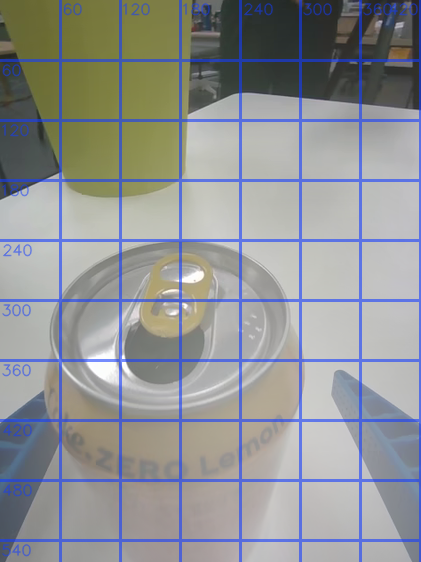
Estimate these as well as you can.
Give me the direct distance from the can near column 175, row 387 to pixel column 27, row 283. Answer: 262 millimeters.
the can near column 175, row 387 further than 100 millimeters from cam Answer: No.
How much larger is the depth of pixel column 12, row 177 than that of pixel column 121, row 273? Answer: 2124 millimeters.
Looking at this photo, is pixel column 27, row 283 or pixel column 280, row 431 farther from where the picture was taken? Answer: Pixel column 27, row 283.
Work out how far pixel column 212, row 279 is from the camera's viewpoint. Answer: 93 millimeters.
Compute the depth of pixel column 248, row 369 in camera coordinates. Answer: 73 millimeters.
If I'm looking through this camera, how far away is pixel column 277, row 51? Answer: 1287 millimeters.
